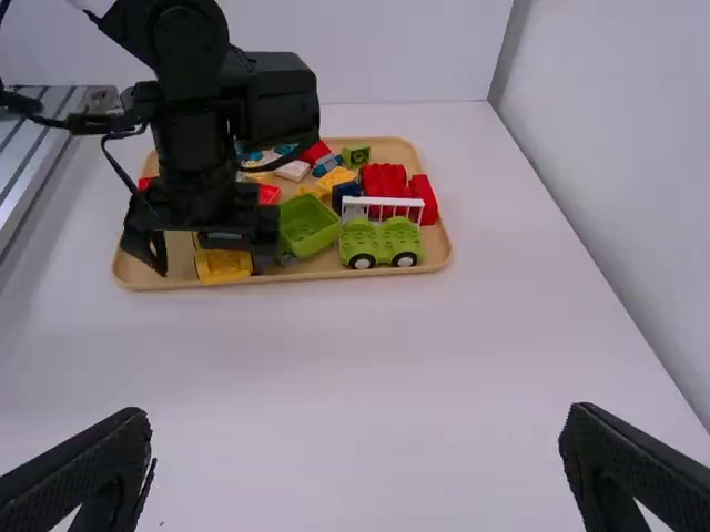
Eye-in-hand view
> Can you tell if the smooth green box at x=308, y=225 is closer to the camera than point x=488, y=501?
no
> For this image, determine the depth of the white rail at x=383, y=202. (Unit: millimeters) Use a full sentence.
The white rail at x=383, y=202 lies at roughly 509 mm from the camera.
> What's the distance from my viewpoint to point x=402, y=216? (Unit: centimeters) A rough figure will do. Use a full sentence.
Point x=402, y=216 appears at a camera distance of 52 cm.
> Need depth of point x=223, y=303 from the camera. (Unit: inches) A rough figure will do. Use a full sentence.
The distance between the lens and point x=223, y=303 is 18 in.
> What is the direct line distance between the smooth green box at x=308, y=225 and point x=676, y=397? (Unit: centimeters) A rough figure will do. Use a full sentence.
The distance from the smooth green box at x=308, y=225 to point x=676, y=397 is 41 cm.
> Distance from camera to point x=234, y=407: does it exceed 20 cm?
yes
